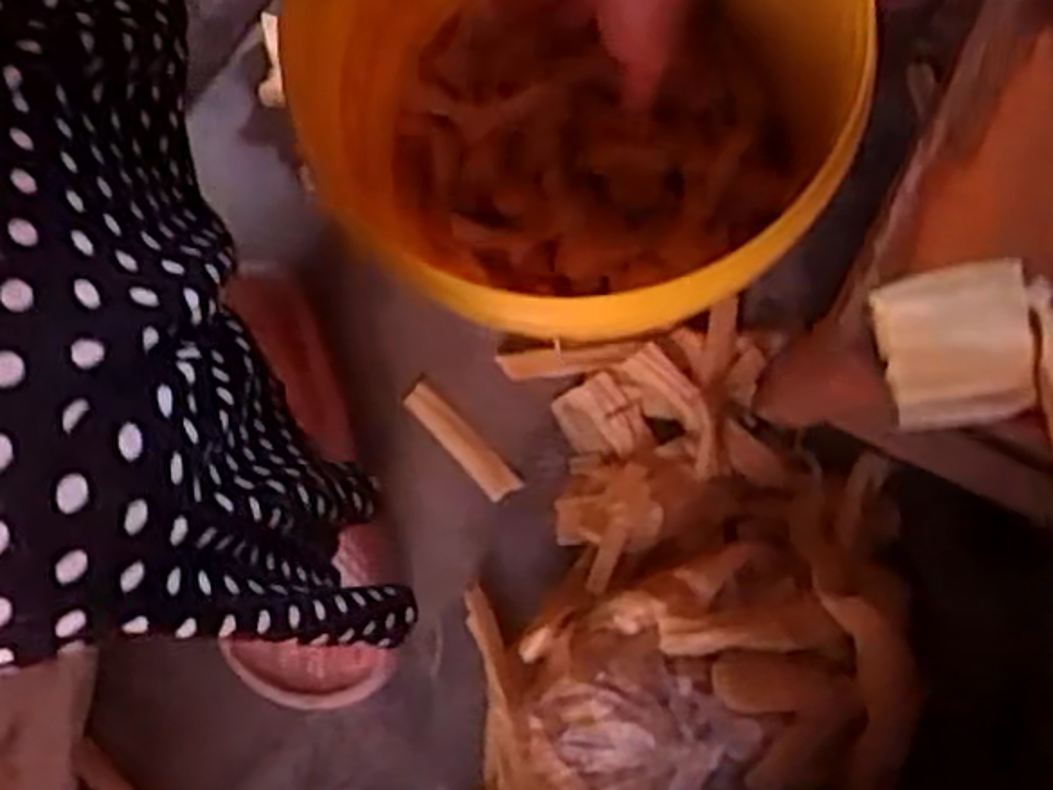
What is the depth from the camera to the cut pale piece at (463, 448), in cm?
69.7
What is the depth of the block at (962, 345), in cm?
28.5
